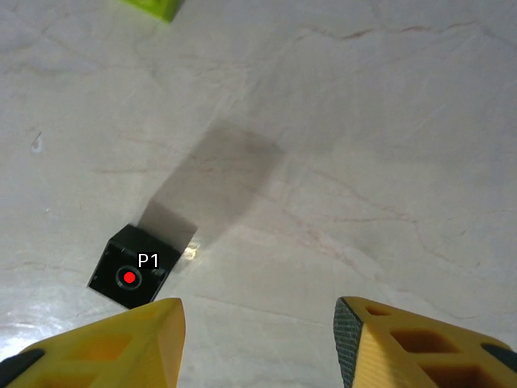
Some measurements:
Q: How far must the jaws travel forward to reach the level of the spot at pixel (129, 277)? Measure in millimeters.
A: Approximately 51 mm
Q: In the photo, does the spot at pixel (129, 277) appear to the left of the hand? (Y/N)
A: Y
